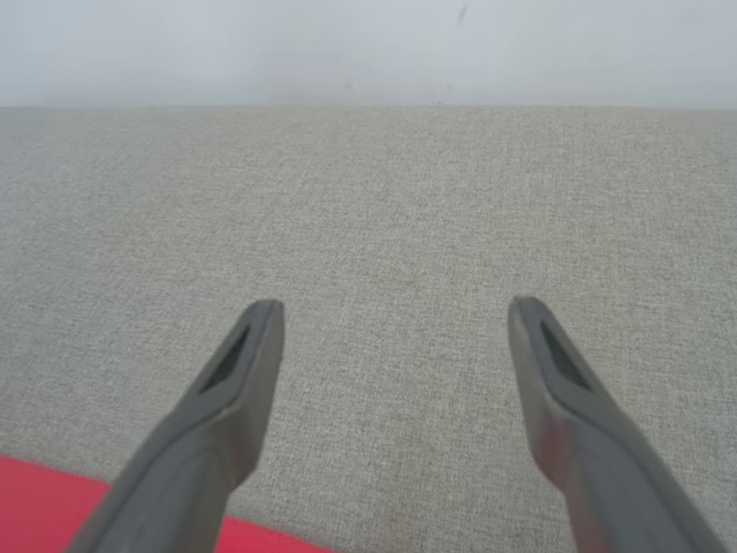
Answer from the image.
Query: does point x=221, y=399 sit further than 0.03 m away from the lens
Reply YES or NO.
Result: YES
Query: Quick one: depth of point x=241, y=83? [metres] Reply in plain English.
Result: Somewhere near 0.567 m.
Query: Please tell me the depth of point x=69, y=368 as seen from the camera. [metres] Reply in plain English.
Result: It's roughly 0.267 m from the lens.
